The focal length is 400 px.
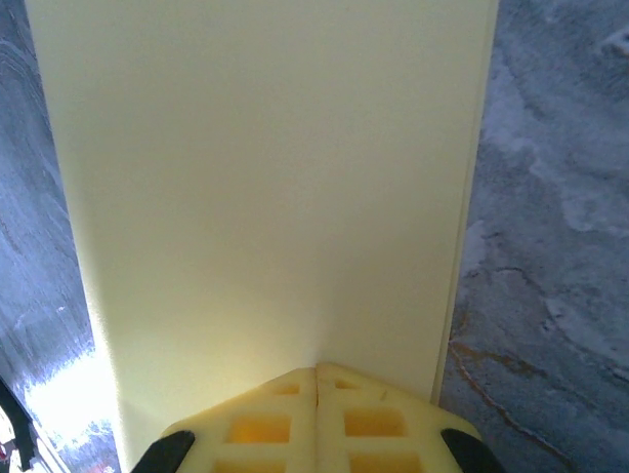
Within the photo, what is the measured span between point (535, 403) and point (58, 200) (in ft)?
0.57

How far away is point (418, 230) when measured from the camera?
0.222ft

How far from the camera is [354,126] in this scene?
0.07 m

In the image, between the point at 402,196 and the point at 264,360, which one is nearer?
the point at 402,196

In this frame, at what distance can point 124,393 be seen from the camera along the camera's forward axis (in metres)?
0.17

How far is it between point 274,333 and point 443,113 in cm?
6.4

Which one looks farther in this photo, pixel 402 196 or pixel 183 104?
pixel 183 104

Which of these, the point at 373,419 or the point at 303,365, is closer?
the point at 373,419

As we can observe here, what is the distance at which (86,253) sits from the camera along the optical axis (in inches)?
6.04

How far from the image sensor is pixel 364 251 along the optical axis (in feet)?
0.25

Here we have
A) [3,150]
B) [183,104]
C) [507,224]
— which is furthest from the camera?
[3,150]

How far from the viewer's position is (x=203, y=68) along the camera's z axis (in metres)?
0.08

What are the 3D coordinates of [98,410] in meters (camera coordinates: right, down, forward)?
(-0.109, 0.088, 0.201)

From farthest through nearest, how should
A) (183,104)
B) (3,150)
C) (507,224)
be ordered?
1. (3,150)
2. (183,104)
3. (507,224)

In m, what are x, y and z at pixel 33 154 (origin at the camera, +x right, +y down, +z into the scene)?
(-0.116, -0.034, 0.163)

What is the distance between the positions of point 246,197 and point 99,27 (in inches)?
2.47

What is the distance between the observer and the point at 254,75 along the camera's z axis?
0.08m

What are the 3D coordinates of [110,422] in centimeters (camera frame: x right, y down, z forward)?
(-10.1, 9.1, 19.6)

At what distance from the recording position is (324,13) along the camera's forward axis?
0.213ft

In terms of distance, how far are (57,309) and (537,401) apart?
21.1 cm

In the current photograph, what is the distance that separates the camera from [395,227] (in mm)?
70

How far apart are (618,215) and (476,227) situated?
18 millimetres

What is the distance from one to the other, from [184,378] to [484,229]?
0.11m
